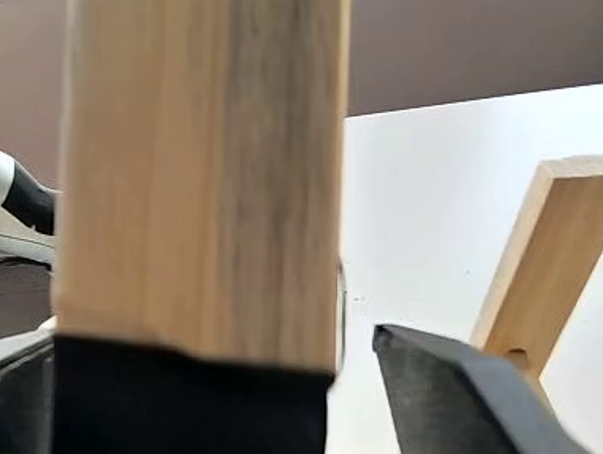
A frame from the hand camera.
So how far is the spot at pixel x=201, y=225 from the spot at pixel x=494, y=394 (cm)? Format: JSON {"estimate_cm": 5.4}
Could you estimate how far the spot at pixel x=454, y=362 is from the camera (cm)? Format: JSON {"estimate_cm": 7.5}
From the viewpoint of this shot, is the spot at pixel x=201, y=225 under 4.9 centimetres away? Format: JSON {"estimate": false}
What's the depth to the spot at pixel x=494, y=394 (cm)? Format: JSON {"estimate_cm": 6.7}
Let me know the depth of the spot at pixel x=153, y=13. Report lengths in cm. Format: JSON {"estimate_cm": 9.3}
What depth does the camera see the spot at pixel x=185, y=238 at (cm)? Format: JSON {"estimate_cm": 8.7}
